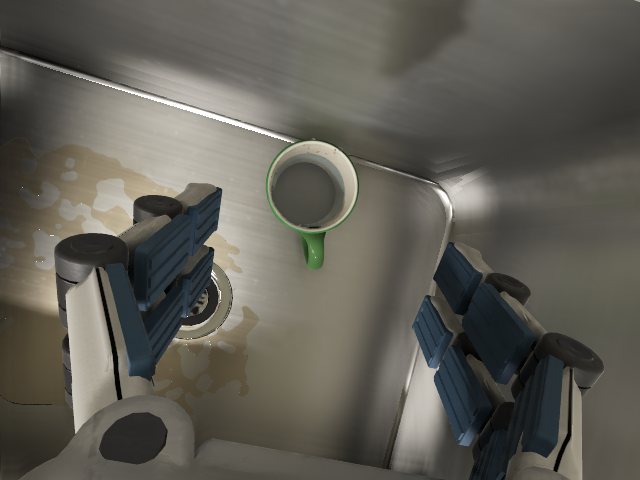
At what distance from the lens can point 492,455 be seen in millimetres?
92

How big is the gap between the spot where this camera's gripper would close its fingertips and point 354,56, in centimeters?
13.6

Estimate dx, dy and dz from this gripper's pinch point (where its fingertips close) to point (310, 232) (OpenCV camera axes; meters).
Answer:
(-0.010, -0.021, 0.149)

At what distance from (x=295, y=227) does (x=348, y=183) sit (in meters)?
0.068

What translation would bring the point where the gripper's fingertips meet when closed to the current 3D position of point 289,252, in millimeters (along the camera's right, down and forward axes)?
(-36, 0, 242)

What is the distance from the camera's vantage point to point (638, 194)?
0.715 ft

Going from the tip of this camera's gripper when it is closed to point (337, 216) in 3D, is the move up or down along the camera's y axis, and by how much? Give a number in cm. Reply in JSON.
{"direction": "up", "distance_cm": 3.6}

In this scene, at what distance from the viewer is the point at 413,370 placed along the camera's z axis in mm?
414

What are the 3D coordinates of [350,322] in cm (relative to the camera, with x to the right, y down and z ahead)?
(3.5, 9.6, 40.4)

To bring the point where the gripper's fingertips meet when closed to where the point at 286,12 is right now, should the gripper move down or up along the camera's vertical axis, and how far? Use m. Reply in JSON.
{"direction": "up", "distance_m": 0.133}

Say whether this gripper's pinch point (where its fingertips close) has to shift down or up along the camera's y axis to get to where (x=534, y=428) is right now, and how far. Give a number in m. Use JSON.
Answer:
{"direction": "down", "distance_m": 0.022}

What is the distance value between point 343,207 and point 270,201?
0.072m

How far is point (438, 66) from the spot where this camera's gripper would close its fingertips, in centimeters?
13.5

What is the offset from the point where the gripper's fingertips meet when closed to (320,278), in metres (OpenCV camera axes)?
(-0.002, 0.029, 0.249)

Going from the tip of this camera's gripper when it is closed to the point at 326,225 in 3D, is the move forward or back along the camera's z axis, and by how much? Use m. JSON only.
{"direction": "forward", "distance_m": 0.163}

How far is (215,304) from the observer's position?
0.381 metres

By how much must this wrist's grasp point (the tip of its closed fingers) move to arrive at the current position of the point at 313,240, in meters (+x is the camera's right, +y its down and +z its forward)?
(-0.008, -0.014, 0.160)

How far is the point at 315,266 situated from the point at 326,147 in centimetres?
10.6

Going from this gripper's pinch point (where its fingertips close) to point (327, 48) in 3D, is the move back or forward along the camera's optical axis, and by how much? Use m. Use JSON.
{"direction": "forward", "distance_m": 0.056}

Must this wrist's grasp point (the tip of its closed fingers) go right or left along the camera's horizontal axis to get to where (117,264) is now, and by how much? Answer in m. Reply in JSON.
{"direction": "left", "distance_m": 0.049}
